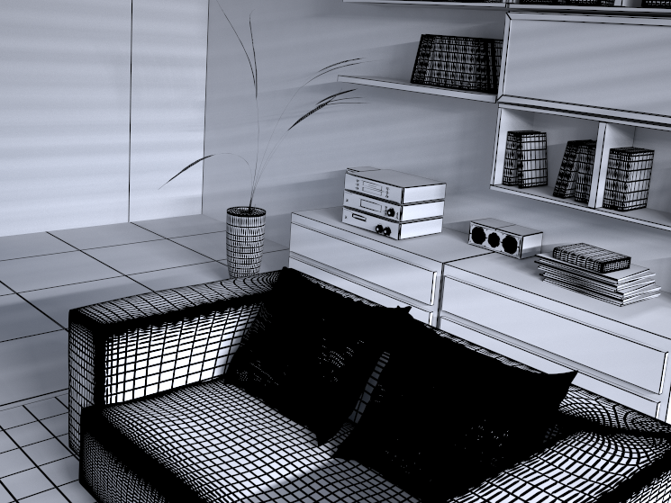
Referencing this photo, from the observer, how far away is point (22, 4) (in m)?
4.97

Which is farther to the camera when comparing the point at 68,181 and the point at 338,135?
the point at 68,181

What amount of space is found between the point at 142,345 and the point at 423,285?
1596mm

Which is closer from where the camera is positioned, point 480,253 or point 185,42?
point 480,253

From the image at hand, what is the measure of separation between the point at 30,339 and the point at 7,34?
88.9 inches

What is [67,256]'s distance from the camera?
492 cm

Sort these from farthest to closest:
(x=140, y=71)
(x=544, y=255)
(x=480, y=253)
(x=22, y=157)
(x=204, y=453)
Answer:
1. (x=140, y=71)
2. (x=22, y=157)
3. (x=480, y=253)
4. (x=544, y=255)
5. (x=204, y=453)

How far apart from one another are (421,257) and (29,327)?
6.08ft

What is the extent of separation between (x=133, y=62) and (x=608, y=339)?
153 inches

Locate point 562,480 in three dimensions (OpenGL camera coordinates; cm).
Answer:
(49, -49, -171)

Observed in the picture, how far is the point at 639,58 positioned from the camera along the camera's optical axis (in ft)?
9.99

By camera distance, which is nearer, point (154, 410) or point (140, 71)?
point (154, 410)

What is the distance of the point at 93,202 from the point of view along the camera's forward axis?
18.4ft

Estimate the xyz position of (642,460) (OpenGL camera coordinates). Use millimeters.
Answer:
(698, -474, -1803)

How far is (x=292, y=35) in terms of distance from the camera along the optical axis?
5122 mm

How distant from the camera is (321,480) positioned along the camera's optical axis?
83.3 inches

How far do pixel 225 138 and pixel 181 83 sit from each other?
0.51 metres

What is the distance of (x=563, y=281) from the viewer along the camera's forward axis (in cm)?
337

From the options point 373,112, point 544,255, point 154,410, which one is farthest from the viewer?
point 373,112

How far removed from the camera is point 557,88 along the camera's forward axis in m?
3.35

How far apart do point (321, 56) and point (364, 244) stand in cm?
151

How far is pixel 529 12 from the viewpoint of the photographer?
11.2ft

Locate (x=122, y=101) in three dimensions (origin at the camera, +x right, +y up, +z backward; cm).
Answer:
(-148, 105, -556)
